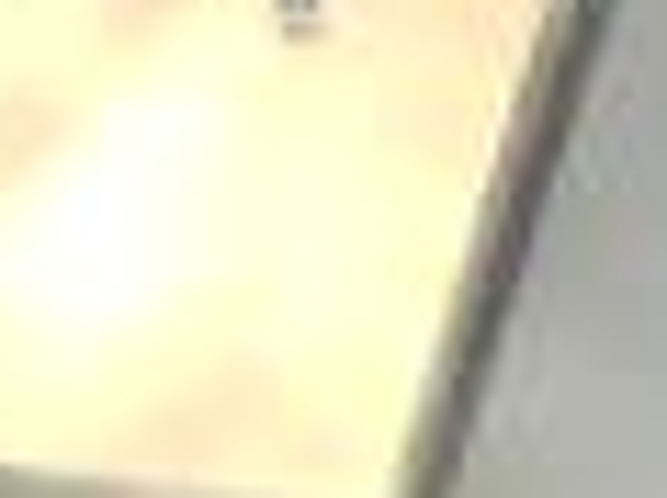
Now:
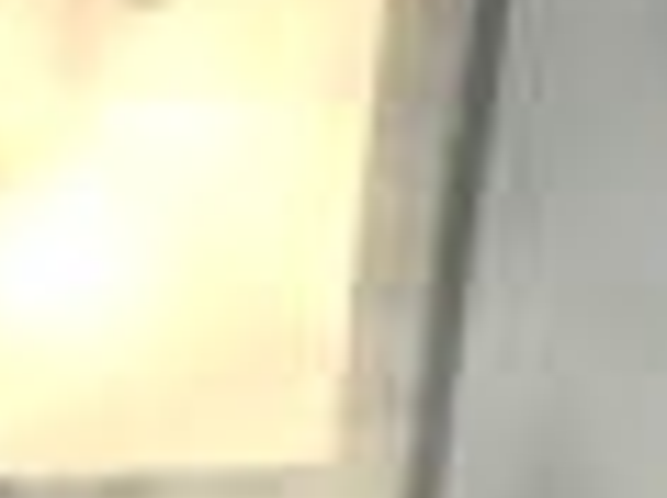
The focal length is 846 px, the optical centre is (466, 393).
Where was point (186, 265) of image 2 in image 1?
[285, 295]
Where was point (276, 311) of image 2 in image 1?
[361, 354]
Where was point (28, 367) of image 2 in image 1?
[110, 368]
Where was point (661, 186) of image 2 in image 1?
out of view
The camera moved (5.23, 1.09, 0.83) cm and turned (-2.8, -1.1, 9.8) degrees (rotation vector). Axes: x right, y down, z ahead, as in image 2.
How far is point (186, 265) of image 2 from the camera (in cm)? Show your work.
Same point in image 1: (285, 295)
Lens distortion: too large to triangulate
Depth ~ 44.0 cm
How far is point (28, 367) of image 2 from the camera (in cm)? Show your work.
Same point in image 1: (110, 368)
Lens distortion: too large to triangulate
Depth ~ 41.4 cm
